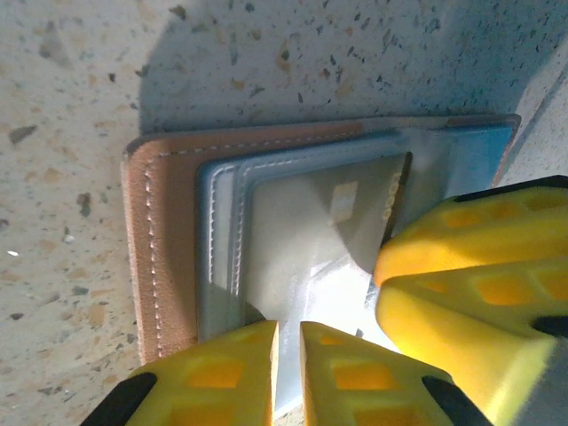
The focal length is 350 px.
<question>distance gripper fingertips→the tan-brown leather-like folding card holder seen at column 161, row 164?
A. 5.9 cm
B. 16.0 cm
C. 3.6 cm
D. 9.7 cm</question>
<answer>A.</answer>
